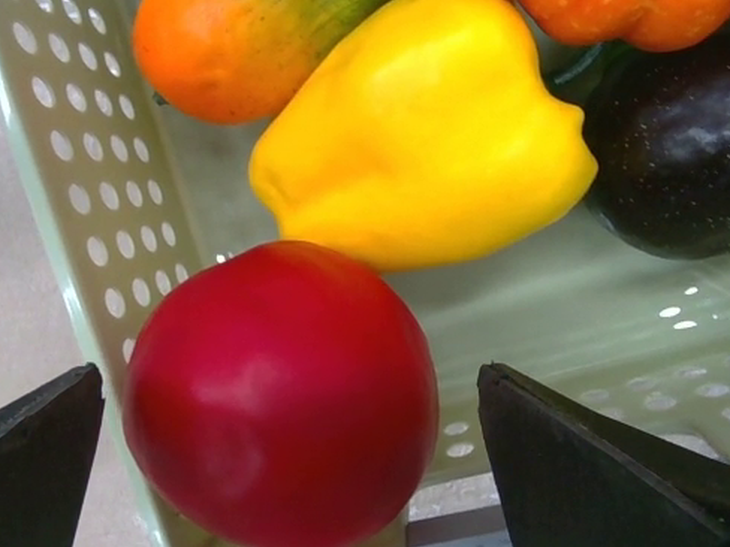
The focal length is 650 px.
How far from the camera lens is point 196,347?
14.1 centimetres

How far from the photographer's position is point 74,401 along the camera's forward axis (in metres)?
0.121

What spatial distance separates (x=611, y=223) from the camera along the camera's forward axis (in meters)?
0.192

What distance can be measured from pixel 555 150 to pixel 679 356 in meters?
0.110

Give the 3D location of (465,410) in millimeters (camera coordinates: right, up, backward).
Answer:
(36, -49, -238)

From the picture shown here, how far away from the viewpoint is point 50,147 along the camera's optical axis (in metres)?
0.162

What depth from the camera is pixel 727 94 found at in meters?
0.162

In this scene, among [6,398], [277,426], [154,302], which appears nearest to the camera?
[277,426]

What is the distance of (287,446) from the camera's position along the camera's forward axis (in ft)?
0.447

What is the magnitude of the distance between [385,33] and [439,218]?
4.7 centimetres

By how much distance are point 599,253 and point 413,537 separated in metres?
0.120

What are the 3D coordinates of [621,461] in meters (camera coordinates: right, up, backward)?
(0.035, -0.026, -0.092)

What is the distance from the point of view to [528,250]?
0.759 feet

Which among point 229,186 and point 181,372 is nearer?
point 181,372

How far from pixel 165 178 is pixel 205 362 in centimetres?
10.8

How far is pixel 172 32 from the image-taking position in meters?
0.171

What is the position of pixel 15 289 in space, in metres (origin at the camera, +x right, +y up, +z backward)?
(-0.141, -0.006, -0.248)

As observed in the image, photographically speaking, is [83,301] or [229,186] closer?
[83,301]

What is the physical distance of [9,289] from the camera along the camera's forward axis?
24.8cm

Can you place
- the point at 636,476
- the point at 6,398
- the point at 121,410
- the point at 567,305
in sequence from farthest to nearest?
the point at 6,398
the point at 567,305
the point at 121,410
the point at 636,476

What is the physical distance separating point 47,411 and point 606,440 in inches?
3.62

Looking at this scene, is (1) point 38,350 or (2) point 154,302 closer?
(2) point 154,302

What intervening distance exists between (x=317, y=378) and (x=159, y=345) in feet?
0.127
